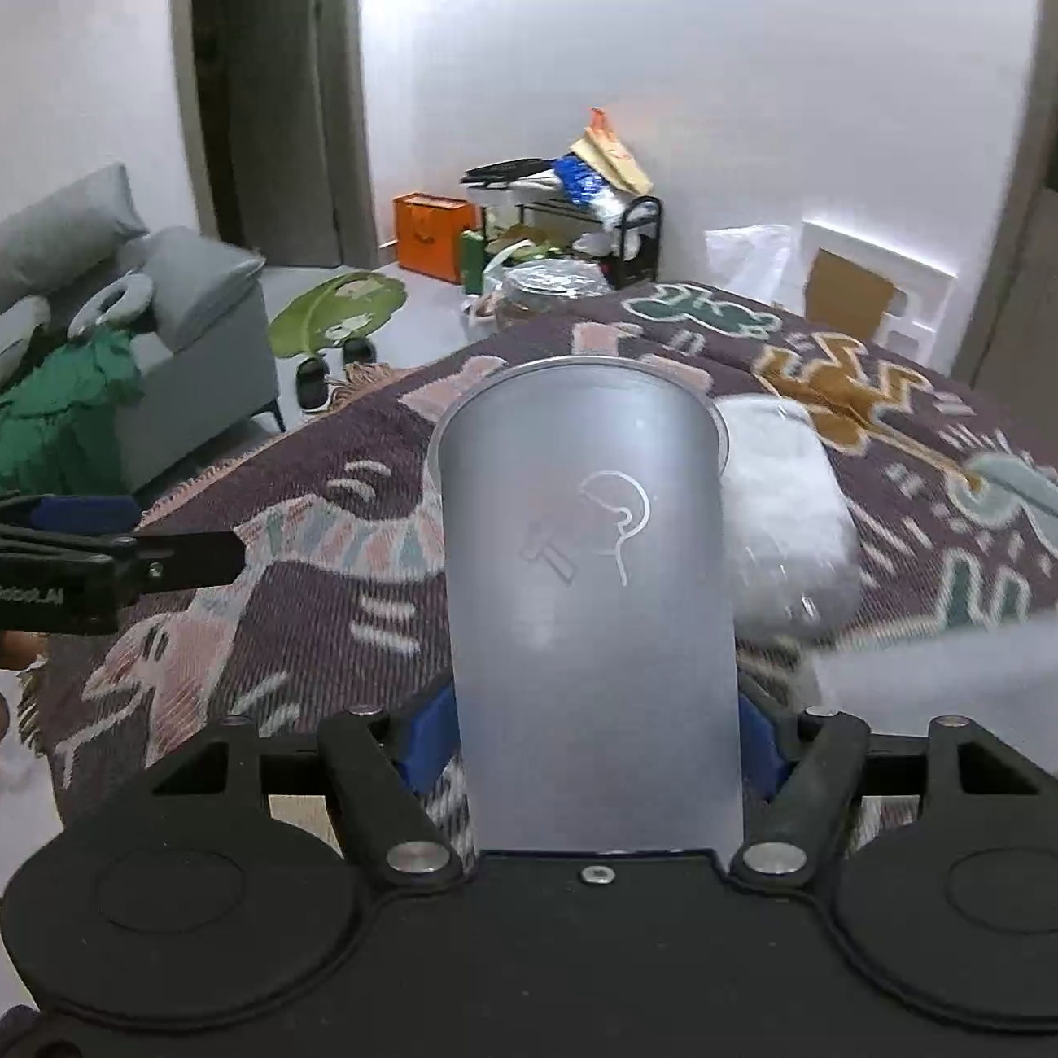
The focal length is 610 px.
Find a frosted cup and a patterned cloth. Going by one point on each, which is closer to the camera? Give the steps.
Frosted cup: at (578, 472), depth ≈ 11.8 cm
Patterned cloth: at (985, 526), depth ≈ 31.9 cm
Comparison: 11.8 < 31.9
Closer: frosted cup
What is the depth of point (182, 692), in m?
0.222
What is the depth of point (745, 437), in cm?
26.1
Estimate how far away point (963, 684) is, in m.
0.187
